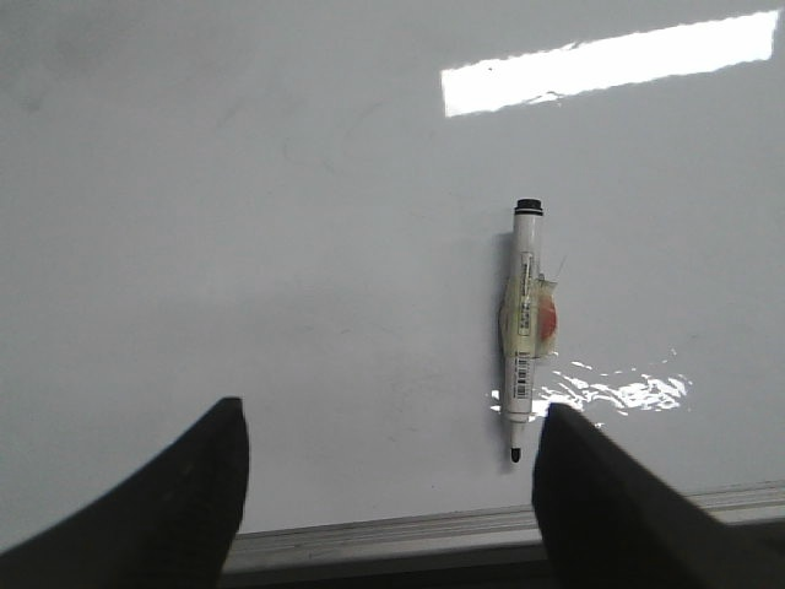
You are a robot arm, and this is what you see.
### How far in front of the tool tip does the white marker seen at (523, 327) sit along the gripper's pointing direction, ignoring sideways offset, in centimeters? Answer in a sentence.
Along the gripper's pointing direction, the white marker seen at (523, 327) lies ahead of the fingertips by 18.5 centimeters.

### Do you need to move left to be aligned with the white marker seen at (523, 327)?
no

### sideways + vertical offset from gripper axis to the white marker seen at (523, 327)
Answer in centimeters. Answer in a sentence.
The in-plane displacement from the gripper axis to the white marker seen at (523, 327) amounts to 7.0 centimeters right and 6.6 centimeters down.

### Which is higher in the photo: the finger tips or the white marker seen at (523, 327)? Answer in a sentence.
In the photo, the white marker seen at (523, 327) appears higher than the finger tips.

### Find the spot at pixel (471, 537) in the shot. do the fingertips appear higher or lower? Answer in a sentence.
In the shot, the fingertips appear higher than the spot at pixel (471, 537).

